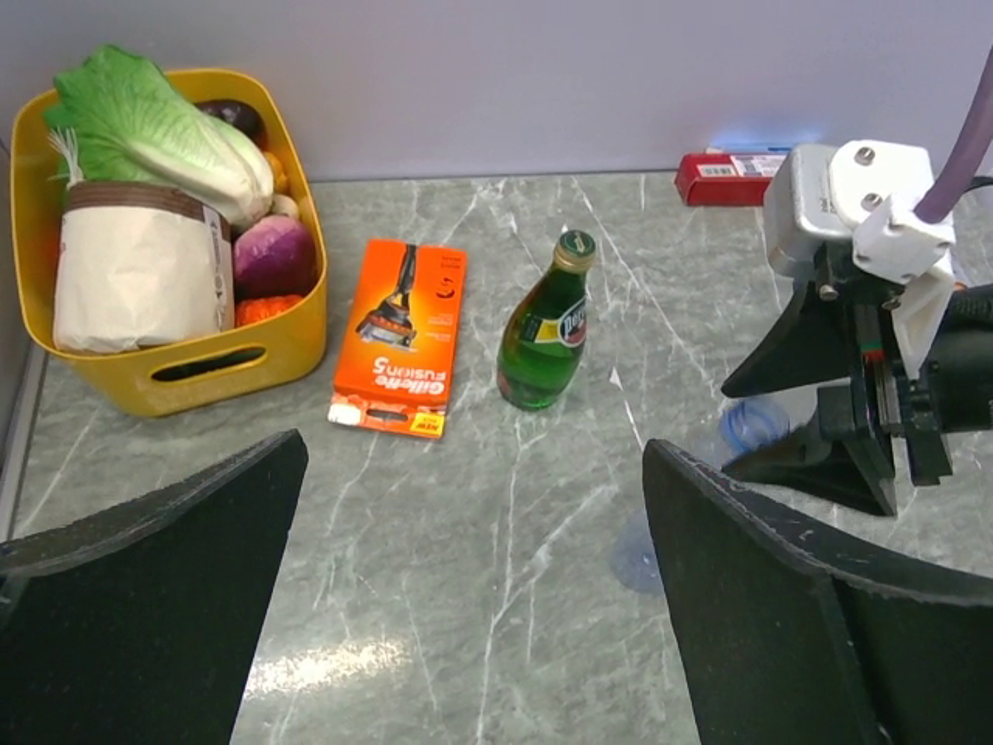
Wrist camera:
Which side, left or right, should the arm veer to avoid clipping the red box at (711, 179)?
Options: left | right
left
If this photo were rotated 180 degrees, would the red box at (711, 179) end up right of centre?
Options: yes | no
no
